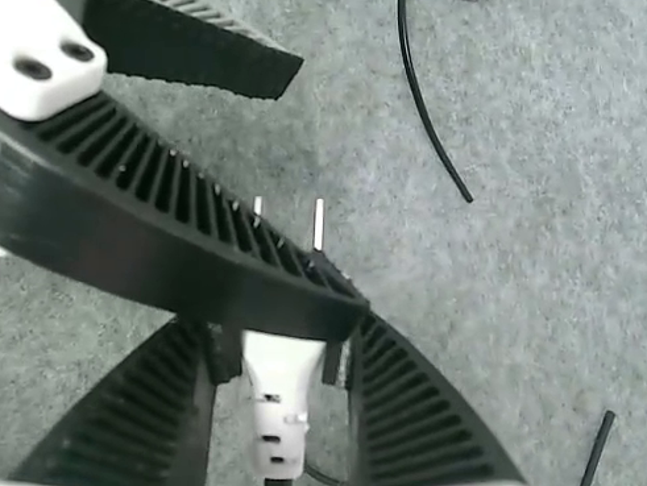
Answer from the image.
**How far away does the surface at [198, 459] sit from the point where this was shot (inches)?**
It's roughly 4.0 inches from the lens.

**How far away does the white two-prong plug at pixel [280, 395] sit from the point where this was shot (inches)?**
It's roughly 4.6 inches from the lens.

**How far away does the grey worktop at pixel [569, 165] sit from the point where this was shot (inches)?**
It's roughly 14.0 inches from the lens.

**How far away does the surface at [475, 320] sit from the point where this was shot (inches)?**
It's roughly 12.8 inches from the lens.

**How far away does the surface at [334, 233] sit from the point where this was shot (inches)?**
It's roughly 11.8 inches from the lens.

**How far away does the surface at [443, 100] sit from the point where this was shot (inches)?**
It's roughly 13.0 inches from the lens.

